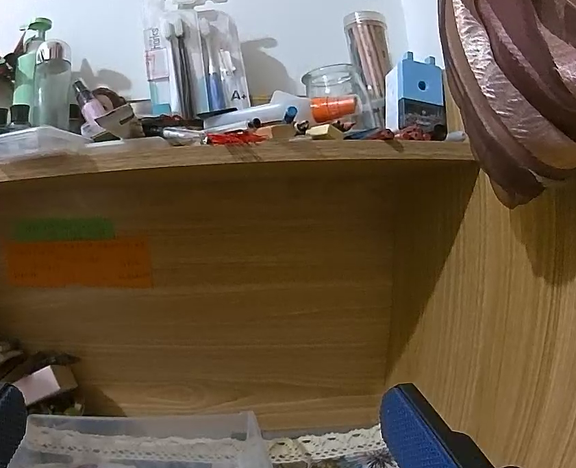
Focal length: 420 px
Please report the distance between the lens and point (214, 308).
(A) 83.6 centimetres (B) 52.5 centimetres
B
does point (176, 231) exceed 83 centimetres in distance from the camera
(A) No (B) Yes
A
Of the two, point (18, 133) and point (3, 435), which is closest to the camera?
(A) point (18, 133) (B) point (3, 435)
B
At what distance from the camera does point (118, 379) appear?
(A) 51.0 centimetres (B) 23.6 centimetres
A
Kindly provide the distance between point (176, 94) and point (176, 231).
(A) 35.5 centimetres (B) 75.2 centimetres (C) 16.8 centimetres (D) 159.0 centimetres
C
Please report the distance between the lens and point (211, 270).
(A) 52.2 centimetres (B) 30.6 centimetres
A
I'd like the distance from the camera to point (176, 94).
(A) 22.6 centimetres (B) 46.0 centimetres
B
